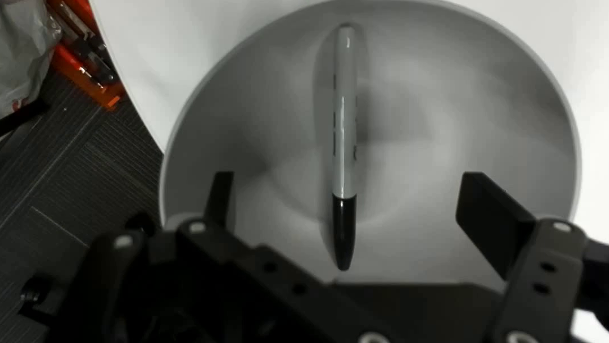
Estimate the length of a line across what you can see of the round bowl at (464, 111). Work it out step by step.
True size ≈ 16.2 cm
Edges: (174, 130), (577, 146)
Apparent size = √((577 - 174)² + (146 - 130)²) = 403 px
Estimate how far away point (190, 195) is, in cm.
17.6
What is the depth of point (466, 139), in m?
0.218
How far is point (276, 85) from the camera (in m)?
0.192
